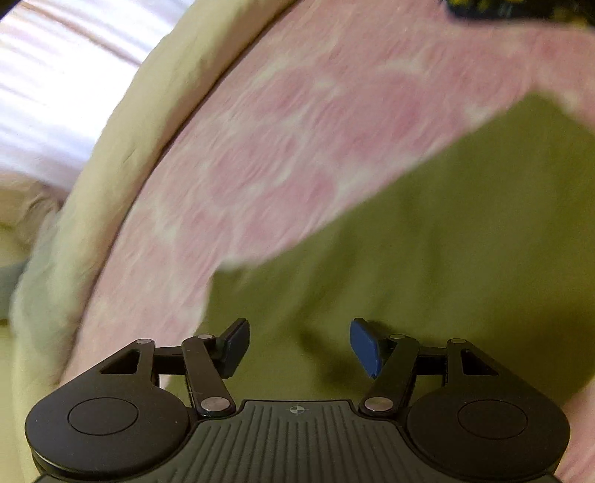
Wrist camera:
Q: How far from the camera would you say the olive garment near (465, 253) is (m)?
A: ~0.140 metres
